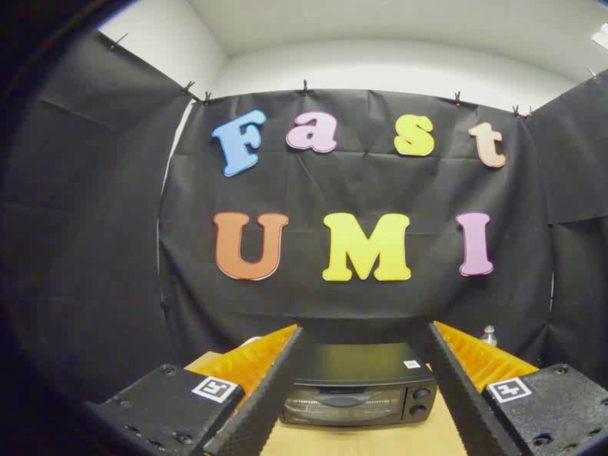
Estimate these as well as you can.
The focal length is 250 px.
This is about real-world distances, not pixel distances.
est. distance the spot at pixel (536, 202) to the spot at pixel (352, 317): 104.7cm
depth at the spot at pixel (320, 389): 38.0cm
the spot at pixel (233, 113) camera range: 106.7cm
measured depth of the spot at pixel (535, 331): 66.8cm
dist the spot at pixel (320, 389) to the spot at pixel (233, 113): 126.5cm
